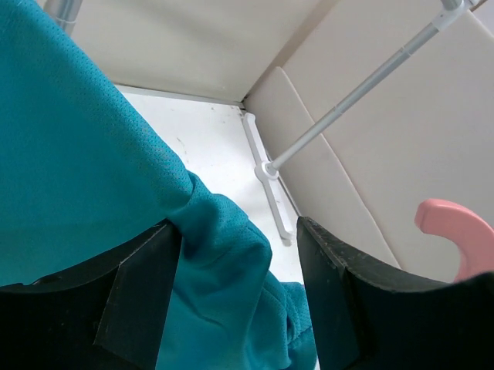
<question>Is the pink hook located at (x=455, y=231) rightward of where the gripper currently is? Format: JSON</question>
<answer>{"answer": true}</answer>
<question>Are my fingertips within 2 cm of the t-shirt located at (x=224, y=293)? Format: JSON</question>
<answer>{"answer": false}</answer>
